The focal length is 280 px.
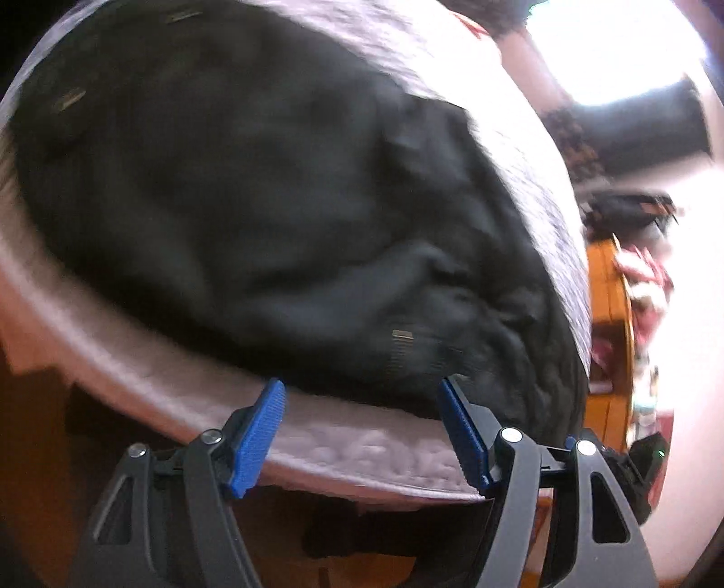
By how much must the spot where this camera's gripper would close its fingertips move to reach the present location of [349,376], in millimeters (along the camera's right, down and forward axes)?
(-6, 4, 22)

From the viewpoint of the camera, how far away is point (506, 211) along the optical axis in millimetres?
246

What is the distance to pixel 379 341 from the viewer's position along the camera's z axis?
0.16m

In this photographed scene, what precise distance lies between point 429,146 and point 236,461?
21.2 cm

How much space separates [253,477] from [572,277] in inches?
28.22

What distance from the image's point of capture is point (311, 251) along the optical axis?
0.14 m

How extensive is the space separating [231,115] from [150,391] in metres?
0.15

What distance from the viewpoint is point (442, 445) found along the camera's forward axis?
0.20 meters

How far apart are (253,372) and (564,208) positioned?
0.92m

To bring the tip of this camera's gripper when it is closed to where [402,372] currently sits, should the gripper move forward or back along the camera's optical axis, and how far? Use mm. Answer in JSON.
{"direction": "forward", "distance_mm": 43}

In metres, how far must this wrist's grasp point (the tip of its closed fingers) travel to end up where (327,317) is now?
0.04

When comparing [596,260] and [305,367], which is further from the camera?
[596,260]

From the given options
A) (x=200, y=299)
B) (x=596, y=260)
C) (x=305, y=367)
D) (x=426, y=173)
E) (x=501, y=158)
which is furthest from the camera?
(x=596, y=260)

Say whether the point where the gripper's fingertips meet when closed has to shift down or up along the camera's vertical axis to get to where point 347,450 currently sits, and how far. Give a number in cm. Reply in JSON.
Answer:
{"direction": "down", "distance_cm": 5.4}

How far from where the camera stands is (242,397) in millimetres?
126

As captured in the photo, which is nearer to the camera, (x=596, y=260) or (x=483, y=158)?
(x=483, y=158)

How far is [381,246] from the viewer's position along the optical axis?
167 mm

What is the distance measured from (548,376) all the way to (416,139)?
33.5 cm

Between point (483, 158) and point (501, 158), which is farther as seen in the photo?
point (501, 158)

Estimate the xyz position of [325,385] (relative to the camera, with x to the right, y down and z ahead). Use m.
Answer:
(-0.020, 0.043, 0.150)

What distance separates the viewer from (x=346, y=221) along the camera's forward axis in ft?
0.50

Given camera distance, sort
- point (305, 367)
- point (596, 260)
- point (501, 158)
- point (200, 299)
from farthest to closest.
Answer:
point (596, 260)
point (501, 158)
point (305, 367)
point (200, 299)

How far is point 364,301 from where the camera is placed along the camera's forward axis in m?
0.16

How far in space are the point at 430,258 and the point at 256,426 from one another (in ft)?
0.50

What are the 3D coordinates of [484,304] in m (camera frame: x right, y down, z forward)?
(0.109, -0.002, 0.231)

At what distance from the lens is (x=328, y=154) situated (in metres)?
0.14

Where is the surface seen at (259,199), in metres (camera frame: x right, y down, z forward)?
(-0.051, -0.053, 0.125)
